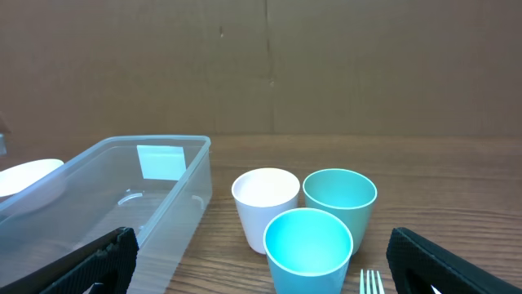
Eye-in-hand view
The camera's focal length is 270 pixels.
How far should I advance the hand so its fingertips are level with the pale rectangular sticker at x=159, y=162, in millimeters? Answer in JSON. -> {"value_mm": 309}
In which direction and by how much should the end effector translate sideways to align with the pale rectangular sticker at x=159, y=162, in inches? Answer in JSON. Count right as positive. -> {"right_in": -6.5}
